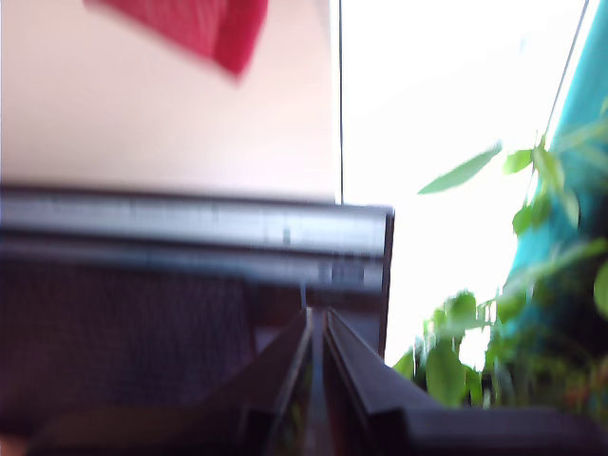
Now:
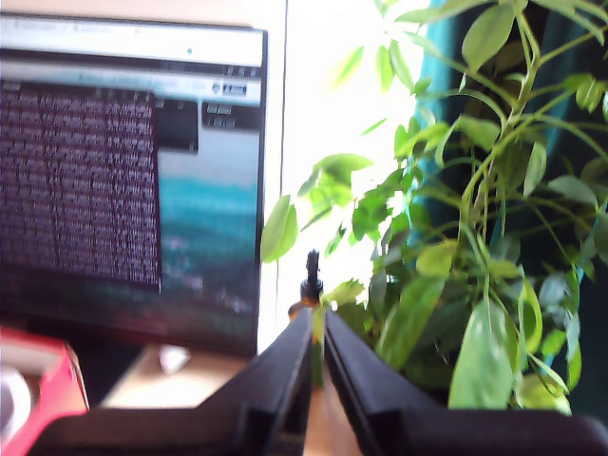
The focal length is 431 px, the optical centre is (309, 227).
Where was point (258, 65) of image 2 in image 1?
[381, 249]
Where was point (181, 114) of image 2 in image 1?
[279, 297]
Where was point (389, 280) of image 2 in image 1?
hidden
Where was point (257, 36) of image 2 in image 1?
[378, 222]
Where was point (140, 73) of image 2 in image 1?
[223, 258]
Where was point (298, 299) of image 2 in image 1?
hidden
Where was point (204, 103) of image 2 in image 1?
[308, 286]
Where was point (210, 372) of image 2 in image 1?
hidden
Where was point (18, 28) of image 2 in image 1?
[57, 213]
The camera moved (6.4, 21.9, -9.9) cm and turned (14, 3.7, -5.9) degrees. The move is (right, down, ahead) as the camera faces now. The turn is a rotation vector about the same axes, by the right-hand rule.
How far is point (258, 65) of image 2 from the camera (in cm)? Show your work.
Match in image 1: (381, 249)
Lens distortion: small
Corrected for the turn = (381, 249) rotated by (-14, -3.7, 5.9) degrees = (347, 364)
Parallax in y = 364 - 65 = 299 px
Pixels from centre = 364 - 227 = 137 px
Depth = (focal length · move down - pixels from centre · move ahead) / parallax = (431 · 21.9 - 137 · (-9.9)) / 299 = (9438.9 - (-1356.3)) / 299 = 10795.2 / 299 = 36.1 cm
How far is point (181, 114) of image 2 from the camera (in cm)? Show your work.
Match in image 1: (279, 297)
Lens distortion: small
Corrected for the turn = (279, 297) rotated by (-14, -3.7, 5.9) degrees = (234, 407)
Parallax in y = 407 - 114 = 293 px
Pixels from centre = 407 - 227 = 180 px
Depth = (focal length · move down - pixels from centre · move ahead) / parallax = (431 · 21.9 - 180 · (-9.9)) / 293 = (9438.9 - (-1782)) / 293 = 11220.9 / 293 = 38.3 cm
